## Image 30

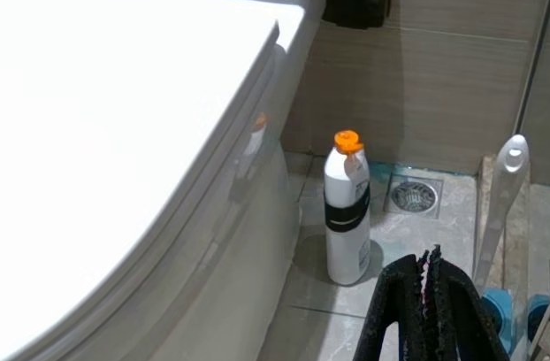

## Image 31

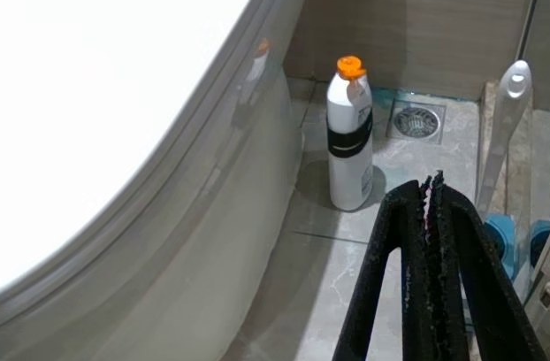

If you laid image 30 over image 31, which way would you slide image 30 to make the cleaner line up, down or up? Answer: up
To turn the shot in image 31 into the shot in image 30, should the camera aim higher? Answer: yes
